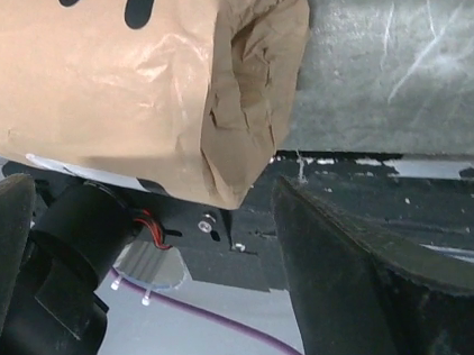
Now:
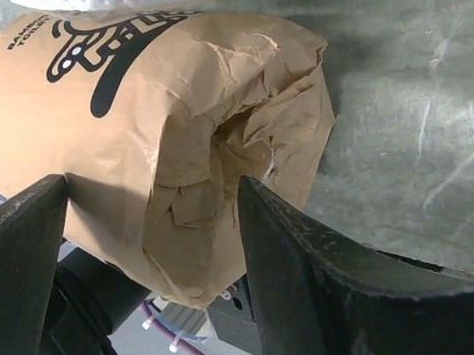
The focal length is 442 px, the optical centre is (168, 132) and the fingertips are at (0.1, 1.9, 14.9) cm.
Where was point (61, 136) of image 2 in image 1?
[91, 56]
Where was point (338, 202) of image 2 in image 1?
[311, 113]
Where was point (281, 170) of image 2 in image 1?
[273, 81]
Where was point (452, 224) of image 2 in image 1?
[411, 112]
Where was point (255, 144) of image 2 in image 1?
[252, 57]
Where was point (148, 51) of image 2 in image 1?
out of view
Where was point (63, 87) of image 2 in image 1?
[85, 7]
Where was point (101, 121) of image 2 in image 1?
[141, 31]
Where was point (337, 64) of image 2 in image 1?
out of view
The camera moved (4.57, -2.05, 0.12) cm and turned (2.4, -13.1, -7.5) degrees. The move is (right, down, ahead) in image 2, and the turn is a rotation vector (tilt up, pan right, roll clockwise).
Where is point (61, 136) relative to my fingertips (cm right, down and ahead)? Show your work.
Same point in image 1: (91, 56)
Lens distortion: small
With the camera's turn undone = (91, 56) rotated by (-2.4, 13.1, 7.5) degrees = (202, 73)
Parallax in x = 202 - 61 = 141 px
Pixels from centre = 202 - 168 = 34 px
Depth = (focal length × move right - pixels from centre × move ahead) / parallax = (442 × 4.57 - 34 × 0.12) / 141 = (2019.94 - 4.08) / 141 = 2015.86 / 141 = 14.3 cm
Right of the camera = (x - centre x) × depth / focal length = (61 - 168) × 14.3 / 442 = -3.5 cm
Down from the camera = (y - centre y) × depth / focal length = (136 - 132) × 14.3 / 442 = 0.1 cm
Offset = (right, down, depth) - fingertips = (-3.5, 0.1, 14.3) - (0.1, 1.9, 14.9) = (-3.6, -1.8, -0.6) cm
Would closing now pinch that exact spot? maybe
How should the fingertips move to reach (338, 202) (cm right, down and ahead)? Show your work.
Same point in image 1: (311, 113)
Lens distortion: small
With the camera's turn undone = (311, 113) rotated by (-2.4, 13.1, 7.5) degrees = (434, 159)
Parallax in x = 434 - 338 = 96 px
Pixels from centre = 434 - 168 = 266 px
Depth = (focal length × move right - pixels from centre × move ahead) / parallax = (442 × 4.57 - 266 × 0.12) / 96 = (2019.94 - 31.92) / 96 = 1988.02 / 96 = 20.7 cm
Right of the camera = (x - centre x) × depth / focal length = (338 - 168) × 20.7 / 442 = 8.0 cm
Down from the camera = (y - centre y) × depth / focal length = (202 - 132) × 20.7 / 442 = 3.3 cm
Offset = (right, down, depth) - fingertips = (8.0, 3.3, 20.7) - (0.1, 1.9, 14.9) = (7.9, 1.4, 5.8) cm
Would closing now pinch that exact spot? no
